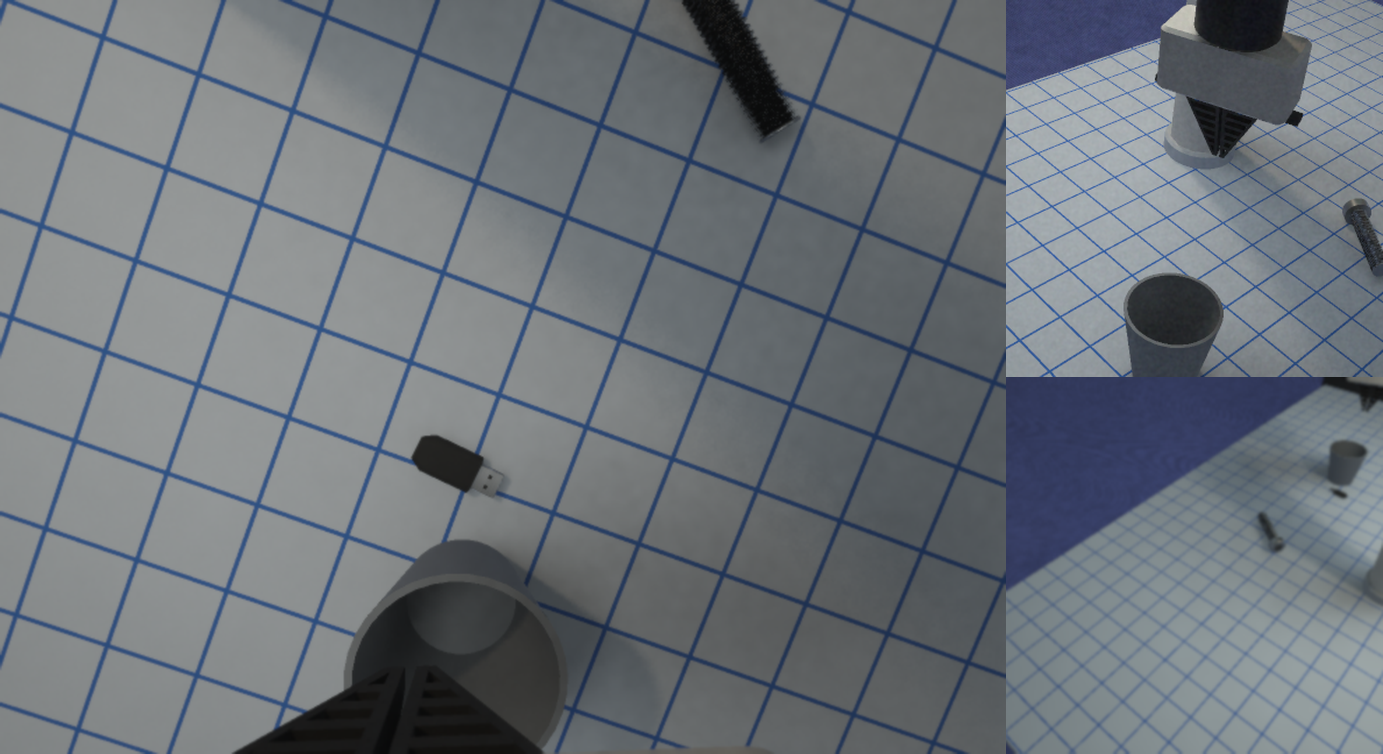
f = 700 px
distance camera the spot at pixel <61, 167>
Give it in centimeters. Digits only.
31.9

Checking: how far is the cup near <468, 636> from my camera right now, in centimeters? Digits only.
33.8

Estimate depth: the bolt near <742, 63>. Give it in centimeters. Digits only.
30.5

